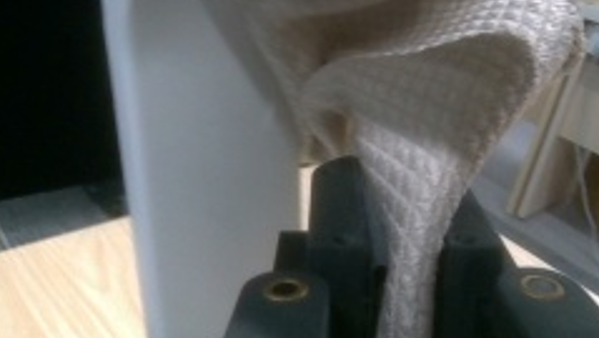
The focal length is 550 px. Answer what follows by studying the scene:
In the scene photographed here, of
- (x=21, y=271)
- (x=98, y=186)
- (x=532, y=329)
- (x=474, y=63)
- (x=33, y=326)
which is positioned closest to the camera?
(x=532, y=329)

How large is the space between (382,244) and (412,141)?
1.7 cm

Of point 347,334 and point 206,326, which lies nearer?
point 347,334

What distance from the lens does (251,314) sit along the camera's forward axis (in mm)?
66

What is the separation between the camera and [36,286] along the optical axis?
415mm

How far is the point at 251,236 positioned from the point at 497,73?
0.183ft

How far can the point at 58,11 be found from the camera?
121.4 cm

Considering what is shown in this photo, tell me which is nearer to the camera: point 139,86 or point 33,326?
point 139,86

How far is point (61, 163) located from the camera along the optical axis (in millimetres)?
1379

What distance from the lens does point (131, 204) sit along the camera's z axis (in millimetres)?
113

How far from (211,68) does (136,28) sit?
16 mm

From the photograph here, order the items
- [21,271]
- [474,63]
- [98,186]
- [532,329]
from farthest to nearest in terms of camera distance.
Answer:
[98,186]
[21,271]
[474,63]
[532,329]

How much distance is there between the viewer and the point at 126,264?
44.7 centimetres

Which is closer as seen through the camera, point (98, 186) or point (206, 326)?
point (206, 326)

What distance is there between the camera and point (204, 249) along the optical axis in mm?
118

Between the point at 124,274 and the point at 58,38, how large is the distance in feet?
3.190

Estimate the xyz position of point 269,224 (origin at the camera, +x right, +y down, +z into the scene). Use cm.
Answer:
(-0.6, 1.1, 10.8)

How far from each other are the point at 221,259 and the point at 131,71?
0.046m

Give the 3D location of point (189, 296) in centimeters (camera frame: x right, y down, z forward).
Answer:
(-2.4, 2.8, 12.0)

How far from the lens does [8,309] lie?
0.393 meters

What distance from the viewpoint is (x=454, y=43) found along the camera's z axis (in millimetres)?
82

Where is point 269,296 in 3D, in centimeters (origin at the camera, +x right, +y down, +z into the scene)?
(-0.4, 1.6, 6.9)
